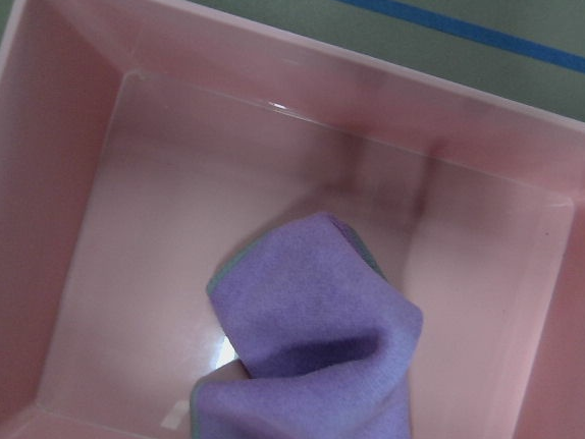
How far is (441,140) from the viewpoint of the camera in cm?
27.1

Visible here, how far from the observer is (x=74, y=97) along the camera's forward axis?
0.821 feet

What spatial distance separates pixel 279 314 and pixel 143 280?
95 millimetres

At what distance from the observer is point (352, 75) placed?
0.22 m

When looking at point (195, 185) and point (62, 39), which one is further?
point (195, 185)

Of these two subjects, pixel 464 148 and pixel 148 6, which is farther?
pixel 464 148

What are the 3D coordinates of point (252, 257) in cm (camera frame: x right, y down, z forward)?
(-2.4, 2.2, 27.7)

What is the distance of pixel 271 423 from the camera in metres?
0.21

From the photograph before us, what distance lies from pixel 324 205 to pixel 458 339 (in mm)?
123

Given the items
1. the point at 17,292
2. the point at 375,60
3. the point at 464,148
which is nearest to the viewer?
the point at 375,60

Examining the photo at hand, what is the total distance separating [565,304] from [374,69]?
0.666 ft

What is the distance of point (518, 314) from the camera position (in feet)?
0.99

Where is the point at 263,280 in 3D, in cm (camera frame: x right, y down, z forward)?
(-1.7, 3.5, 27.0)

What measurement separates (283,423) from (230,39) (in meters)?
0.17

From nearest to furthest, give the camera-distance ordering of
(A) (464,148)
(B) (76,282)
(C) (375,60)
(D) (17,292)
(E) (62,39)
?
(C) (375,60), (E) (62,39), (D) (17,292), (A) (464,148), (B) (76,282)

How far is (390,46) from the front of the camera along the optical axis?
0.995 ft

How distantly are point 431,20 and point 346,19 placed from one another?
0.06 m

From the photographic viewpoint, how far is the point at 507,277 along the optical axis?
30.2 centimetres

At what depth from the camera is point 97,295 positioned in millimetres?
297

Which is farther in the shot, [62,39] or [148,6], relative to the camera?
[62,39]

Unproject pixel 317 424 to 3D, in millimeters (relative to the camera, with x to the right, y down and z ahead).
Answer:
(11, 87, 197)

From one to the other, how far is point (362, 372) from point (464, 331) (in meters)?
0.13

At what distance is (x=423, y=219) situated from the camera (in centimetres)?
30.1
